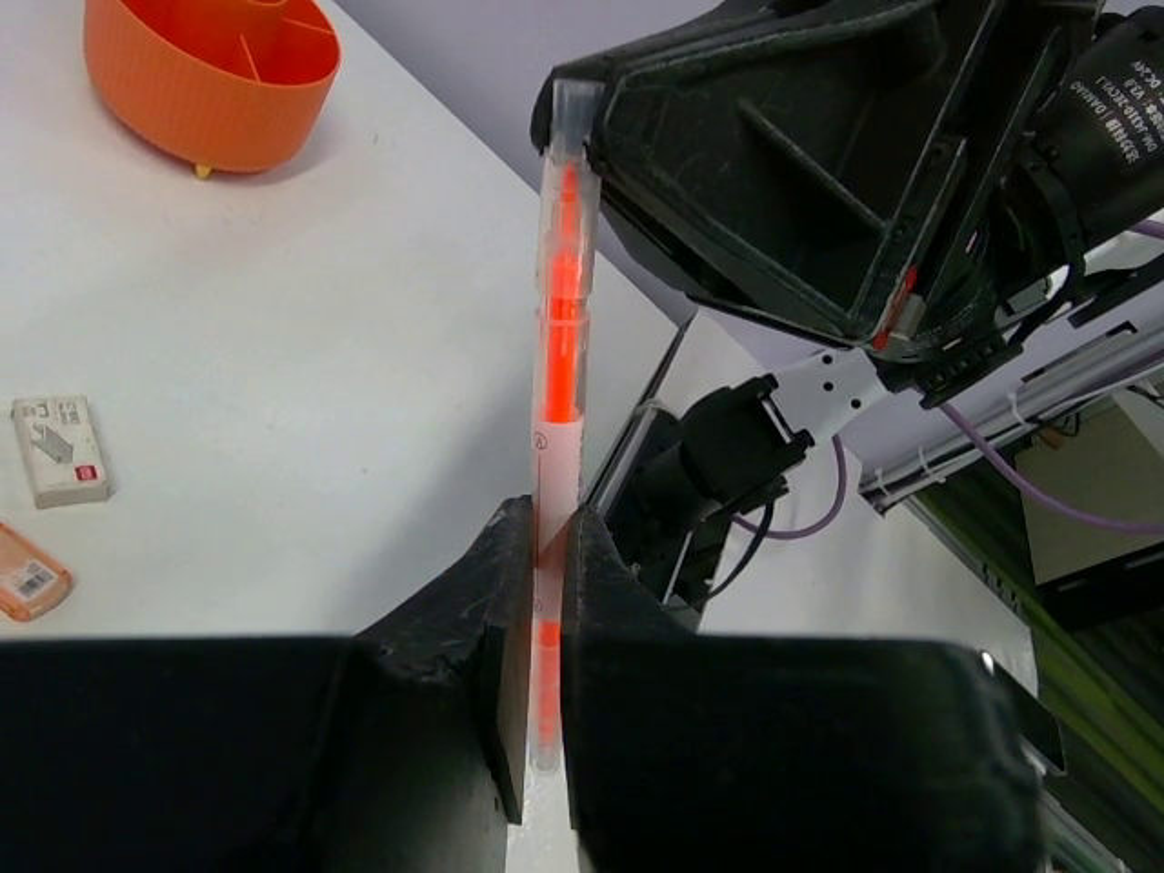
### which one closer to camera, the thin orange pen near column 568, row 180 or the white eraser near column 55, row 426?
The thin orange pen is closer.

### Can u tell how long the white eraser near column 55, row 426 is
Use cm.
I'd guess 5.4cm.

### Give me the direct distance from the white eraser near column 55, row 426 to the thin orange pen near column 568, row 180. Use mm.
roughly 352mm

